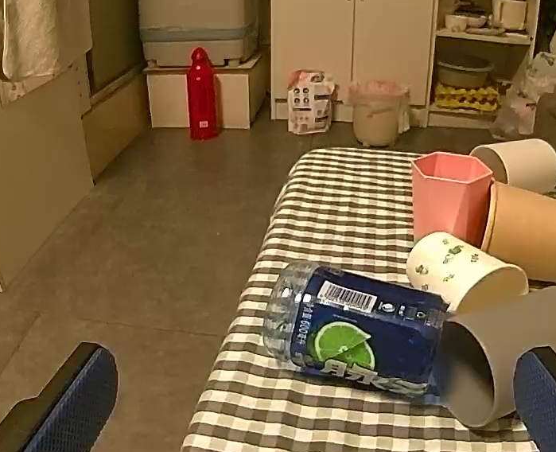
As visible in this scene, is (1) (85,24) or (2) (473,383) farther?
(1) (85,24)

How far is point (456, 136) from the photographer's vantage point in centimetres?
201.0

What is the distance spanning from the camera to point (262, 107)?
2.24m

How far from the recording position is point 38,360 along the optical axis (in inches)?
38.53

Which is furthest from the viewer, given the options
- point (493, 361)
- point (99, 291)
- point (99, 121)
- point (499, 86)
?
point (499, 86)

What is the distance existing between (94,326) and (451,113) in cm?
173.0

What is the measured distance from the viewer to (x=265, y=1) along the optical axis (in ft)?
6.57

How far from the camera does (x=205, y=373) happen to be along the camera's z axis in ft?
3.17

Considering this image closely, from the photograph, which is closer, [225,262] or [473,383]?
[473,383]

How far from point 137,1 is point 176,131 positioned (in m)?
0.61

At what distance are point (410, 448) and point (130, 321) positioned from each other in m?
0.94

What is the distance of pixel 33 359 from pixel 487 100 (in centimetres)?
205.4

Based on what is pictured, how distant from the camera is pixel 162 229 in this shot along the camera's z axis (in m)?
1.43

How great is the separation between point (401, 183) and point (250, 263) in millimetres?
770

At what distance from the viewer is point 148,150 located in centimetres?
195.1

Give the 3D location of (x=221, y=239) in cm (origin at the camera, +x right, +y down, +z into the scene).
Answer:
(-16.1, 3.8, 139.1)

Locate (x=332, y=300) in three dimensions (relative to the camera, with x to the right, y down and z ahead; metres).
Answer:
(0.032, 0.045, 0.293)

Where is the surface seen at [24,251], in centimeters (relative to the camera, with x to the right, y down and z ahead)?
(-73.1, 7.6, 127.4)

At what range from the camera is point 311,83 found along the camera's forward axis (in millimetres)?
1971

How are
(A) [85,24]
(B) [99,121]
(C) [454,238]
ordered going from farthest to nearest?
1. (B) [99,121]
2. (A) [85,24]
3. (C) [454,238]

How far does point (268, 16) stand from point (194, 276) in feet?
4.34

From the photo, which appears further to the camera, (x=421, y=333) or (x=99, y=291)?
(x=99, y=291)

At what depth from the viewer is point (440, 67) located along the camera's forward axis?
6.666 feet
